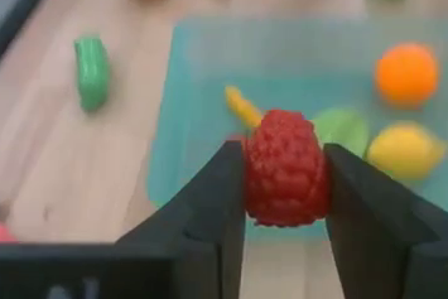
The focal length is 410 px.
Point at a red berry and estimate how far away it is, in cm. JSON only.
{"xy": [282, 168], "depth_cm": 9.5}
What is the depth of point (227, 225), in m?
0.070
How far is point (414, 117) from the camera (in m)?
0.374
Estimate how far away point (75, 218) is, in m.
0.317
